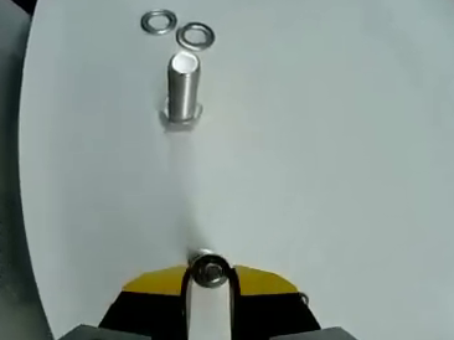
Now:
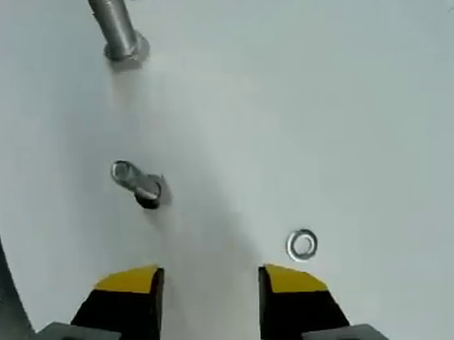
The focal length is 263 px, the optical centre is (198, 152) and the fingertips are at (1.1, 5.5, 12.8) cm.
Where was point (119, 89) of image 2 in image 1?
[169, 149]
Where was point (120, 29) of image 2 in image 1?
[186, 99]
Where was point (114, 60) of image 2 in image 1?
[170, 120]
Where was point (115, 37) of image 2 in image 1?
[179, 105]
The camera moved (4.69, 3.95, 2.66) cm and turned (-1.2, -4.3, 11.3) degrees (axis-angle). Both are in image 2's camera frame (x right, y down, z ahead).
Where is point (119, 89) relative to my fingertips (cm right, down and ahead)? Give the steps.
Match in image 1: (169, 149)
Lens distortion: small
Without the rotation = (169, 149) rotated by (1.2, 4.3, -11.3) degrees = (188, 147)
Shift in x = 188 - 119 = 69 px
Pixels from centre = 188 - 198 = -10 px
Depth = (focal length * move right - pixels from centre * move ahead) / shift = (263 * 4.69 - (-10) * 2.66) / 69 = (1233.47 - (-26.6)) / 69 = 1260.07 / 69 = 18.3 cm
Right of the camera ~ -5.8 cm
Down from the camera ~ -4.6 cm
Offset = (right, down, depth) - fingertips = (-5.8, -4.6, 18.3) - (1.1, 5.5, 12.8) = (-6.9, -10.1, 5.5) cm
If I closed now, would that point be between the fingertips? no
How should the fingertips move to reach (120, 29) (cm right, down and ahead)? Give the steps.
Match in image 1: (186, 99)
Lens distortion: too large to triangulate
Depth ~ 14.6 cm
Right of the camera ~ -4.9 cm
Down from the camera ~ -7.7 cm
Offset = (right, down, depth) - fingertips = (-4.9, -7.7, 14.6) - (1.1, 5.5, 12.8) = (-6.0, -13.2, 1.8) cm
If I closed now, would that point be between the fingertips? no
